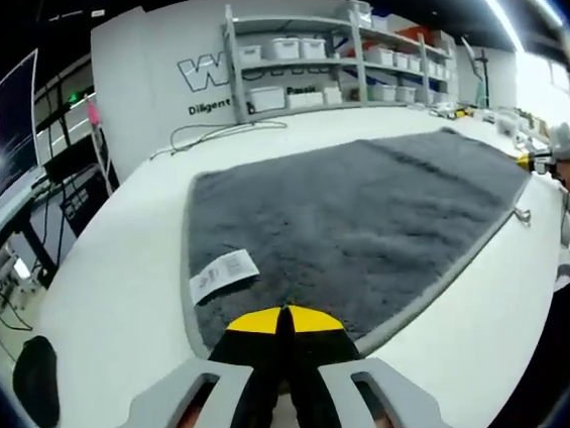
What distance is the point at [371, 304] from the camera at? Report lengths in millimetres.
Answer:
115 millimetres
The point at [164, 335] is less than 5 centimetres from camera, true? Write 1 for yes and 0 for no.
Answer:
0
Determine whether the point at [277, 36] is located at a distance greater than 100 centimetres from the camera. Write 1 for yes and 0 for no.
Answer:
1
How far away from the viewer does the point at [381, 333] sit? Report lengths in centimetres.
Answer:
9.8 centimetres
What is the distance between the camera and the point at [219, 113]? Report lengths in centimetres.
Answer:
236.9 centimetres
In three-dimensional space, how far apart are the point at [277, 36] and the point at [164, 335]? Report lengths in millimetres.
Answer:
3086 millimetres
